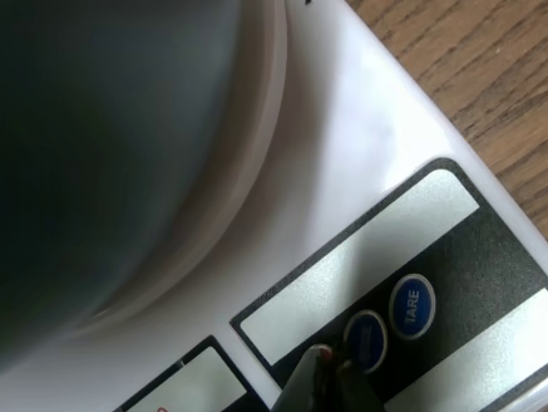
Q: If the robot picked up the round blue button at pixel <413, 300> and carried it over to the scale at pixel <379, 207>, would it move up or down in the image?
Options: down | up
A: up
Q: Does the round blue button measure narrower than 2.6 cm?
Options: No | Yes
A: Yes
